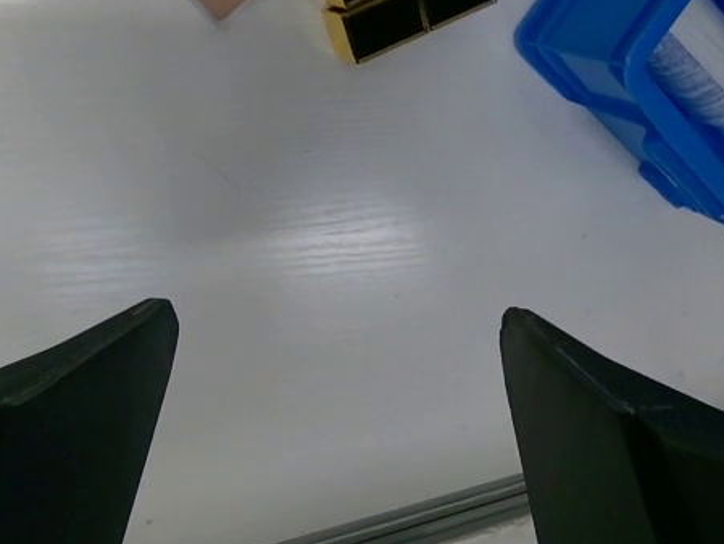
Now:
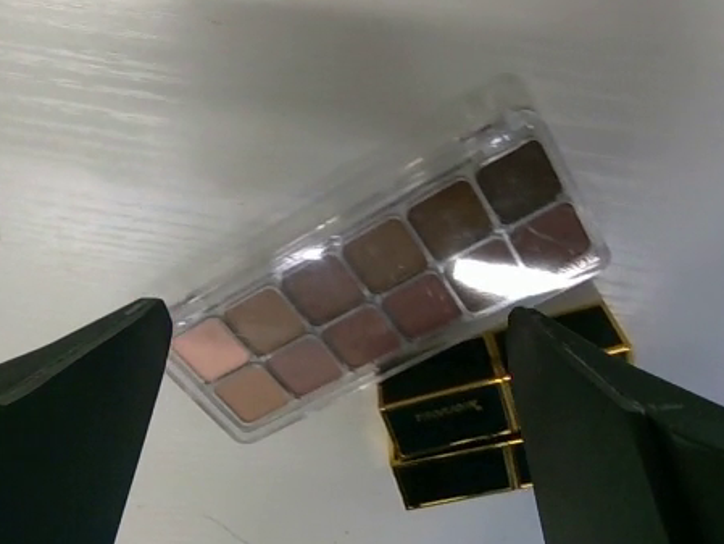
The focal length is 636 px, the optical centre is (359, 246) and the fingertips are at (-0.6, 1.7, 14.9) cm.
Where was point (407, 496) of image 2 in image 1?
[352, 50]
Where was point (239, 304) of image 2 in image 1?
out of view
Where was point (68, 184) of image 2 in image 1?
out of view
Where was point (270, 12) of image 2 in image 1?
out of view
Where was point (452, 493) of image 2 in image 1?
[384, 43]
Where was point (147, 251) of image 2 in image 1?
out of view
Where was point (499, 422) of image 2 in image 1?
out of view
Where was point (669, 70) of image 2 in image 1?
out of view
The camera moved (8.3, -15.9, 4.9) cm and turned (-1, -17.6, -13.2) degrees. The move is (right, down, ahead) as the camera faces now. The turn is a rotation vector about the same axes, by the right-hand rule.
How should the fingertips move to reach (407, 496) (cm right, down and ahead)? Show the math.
In image 1: (352, 50)
Lens distortion: small
Without the rotation = (352, 50) rotated by (1, 17.6, 13.2) degrees = (602, 54)
Disparity in y = 54 − 496 = -442 px
Pixels from centre = 54 − 246 = -192 px
Depth = (focal length × move down − pixels from centre × move ahead) / disparity = (636 × (-15.9) − (-192) × 4.9) / (-442) = (-10112.4 − (-940.8)) / (-442) = -9171.6 / (-442) = 20.8 cm
Right of the camera = (x − centre x) × depth / focal length = (407 − 359) × 20.8 / 636 = 1.6 cm
Down from the camera = (y − centre y) × depth / focal length = (496 − 246) × 20.8 / 636 = 8.2 cm
From the fingertips = (right, down, depth) − fingertips = (1.6, 8.2, 20.8) − (-0.6, 1.7, 14.9) = (2.2, 6.5, 5.9) cm
Between the fingers? no
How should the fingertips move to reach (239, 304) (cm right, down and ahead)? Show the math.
In image 1: out of view, so can't triangulate
Depth ≈ 19.0 cm
Right of the camera = (x − centre x) × depth / focal length = (239 − 359) × 19.0 / 636 = -3.6 cm
Down from the camera = (y − centre y) × depth / focal length = (304 − 246) × 19.0 / 636 = 1.7 cm
From the fingertips = (right, down, depth) − fingertips = (-3.6, 1.7, 19.0) − (-0.6, 1.7, 14.9) = (-3.0, 0.0, 4.1) cm
Between the fingers? no
